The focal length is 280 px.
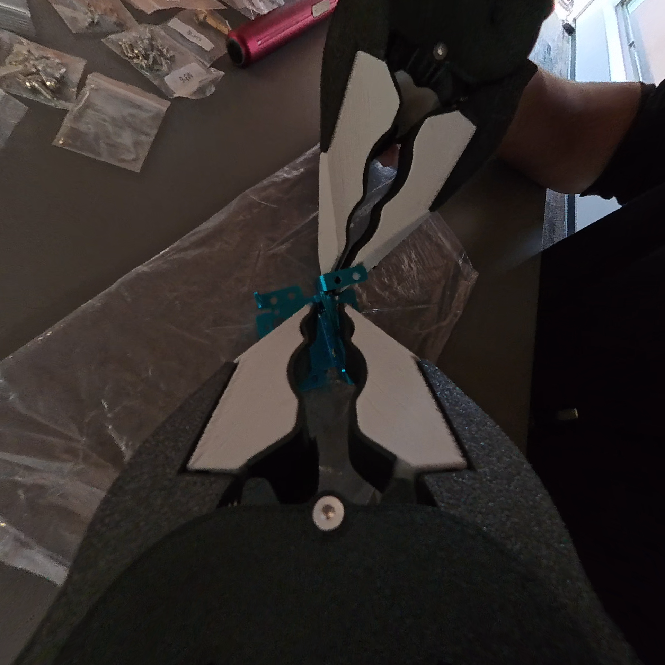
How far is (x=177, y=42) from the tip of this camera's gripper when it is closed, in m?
0.215

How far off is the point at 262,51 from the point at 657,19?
423.9 centimetres

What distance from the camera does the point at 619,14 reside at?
2.726m

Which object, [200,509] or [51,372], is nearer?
[200,509]

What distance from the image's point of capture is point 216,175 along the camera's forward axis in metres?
0.177

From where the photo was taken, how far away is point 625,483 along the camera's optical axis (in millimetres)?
160

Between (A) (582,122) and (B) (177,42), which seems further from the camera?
(A) (582,122)

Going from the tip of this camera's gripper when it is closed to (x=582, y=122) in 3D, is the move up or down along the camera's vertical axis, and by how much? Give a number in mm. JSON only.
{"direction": "up", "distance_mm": 175}

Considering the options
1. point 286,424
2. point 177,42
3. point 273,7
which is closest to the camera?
point 286,424

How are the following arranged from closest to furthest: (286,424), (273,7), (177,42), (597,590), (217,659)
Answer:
(217,659)
(286,424)
(597,590)
(177,42)
(273,7)

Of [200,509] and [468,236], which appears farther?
[468,236]

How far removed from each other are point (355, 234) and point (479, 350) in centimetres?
13.7

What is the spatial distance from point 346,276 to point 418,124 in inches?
3.00

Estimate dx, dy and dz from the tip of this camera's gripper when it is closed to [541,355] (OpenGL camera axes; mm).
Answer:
(184, -34, -93)

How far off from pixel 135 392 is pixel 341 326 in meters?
0.101

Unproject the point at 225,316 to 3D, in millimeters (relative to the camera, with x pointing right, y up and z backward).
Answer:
(-60, 9, -156)

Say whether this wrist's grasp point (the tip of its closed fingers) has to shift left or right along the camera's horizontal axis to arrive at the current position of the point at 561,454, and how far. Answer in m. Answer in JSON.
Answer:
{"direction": "right", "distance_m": 0.161}

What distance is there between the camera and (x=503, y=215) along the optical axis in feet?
0.966

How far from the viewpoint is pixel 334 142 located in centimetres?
12.7

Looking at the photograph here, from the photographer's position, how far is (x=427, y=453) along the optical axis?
0.217ft

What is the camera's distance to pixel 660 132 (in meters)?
0.238

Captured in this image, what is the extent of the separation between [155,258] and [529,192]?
39.1 centimetres

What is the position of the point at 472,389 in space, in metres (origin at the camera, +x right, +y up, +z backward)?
(0.107, -0.043, -0.213)

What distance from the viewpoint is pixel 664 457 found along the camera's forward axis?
0.495 ft

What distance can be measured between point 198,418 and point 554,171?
0.391m

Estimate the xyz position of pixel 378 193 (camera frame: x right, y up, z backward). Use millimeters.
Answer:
(38, 115, -230)

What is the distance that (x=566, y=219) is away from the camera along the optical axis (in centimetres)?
206.2
